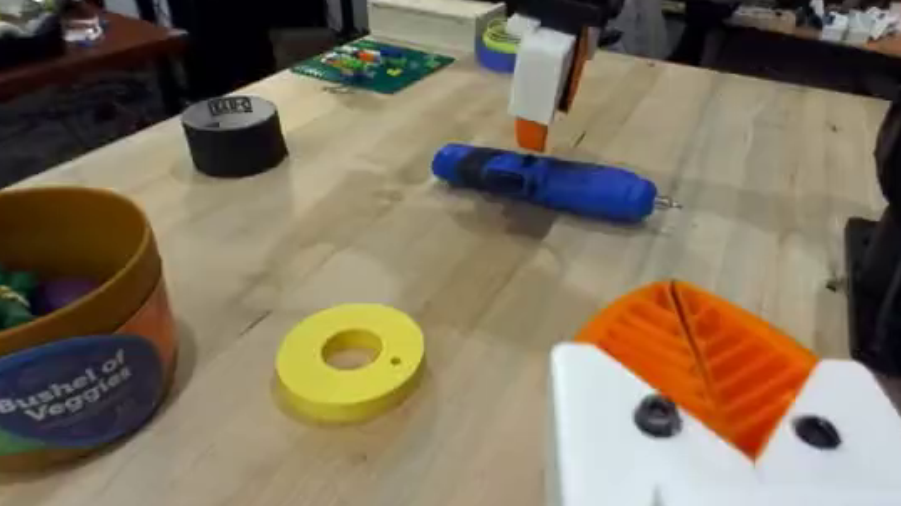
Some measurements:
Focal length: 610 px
Where in the image do you see the orange bucket, and how far from the camera (in mm)?
(84, 377), 290 millimetres
How far should the jaws open to grab the blue screwdriver? Reply in plain English.
roughly 46 millimetres
Checking: how far is the black tape roll from my camera right now? Reply in plain English.
I'd say 554 millimetres.
